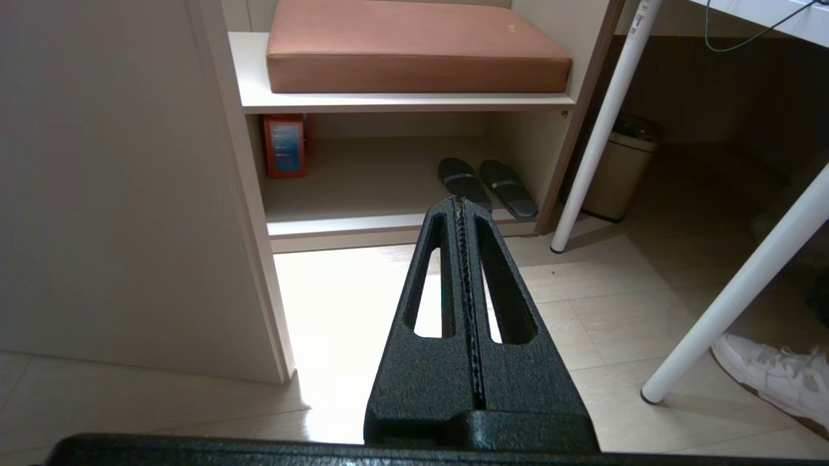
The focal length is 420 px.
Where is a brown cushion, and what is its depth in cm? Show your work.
Pixel: (415, 45)
Edge pixels: (267, 46), (559, 46)
Size in pixels = 559 − 267 = 292 px
Real size ≈ 69.4 cm
Depth = focal length × real size / size in pixels = 420 × 69.4 / 292 = 99.8 cm
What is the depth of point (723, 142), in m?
1.811
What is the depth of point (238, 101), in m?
0.503
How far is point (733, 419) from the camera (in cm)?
87.0
